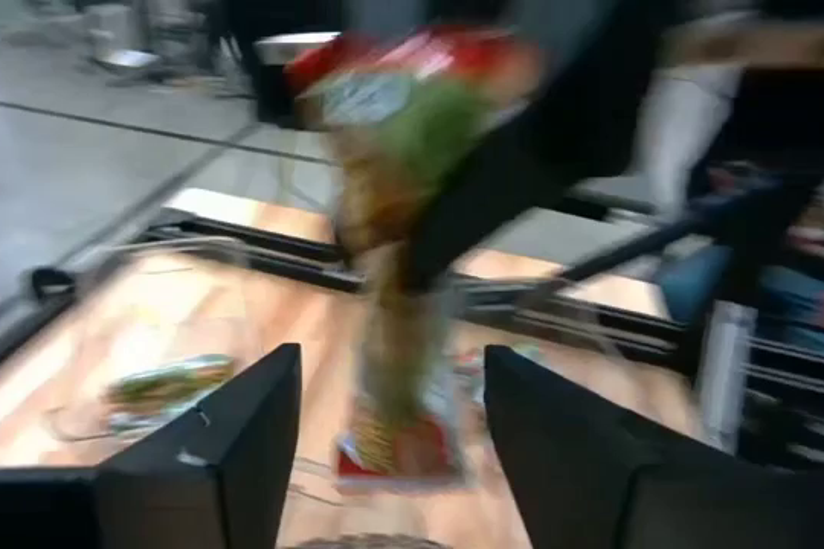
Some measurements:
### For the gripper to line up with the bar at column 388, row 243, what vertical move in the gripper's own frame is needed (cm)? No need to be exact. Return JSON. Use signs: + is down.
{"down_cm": -3}

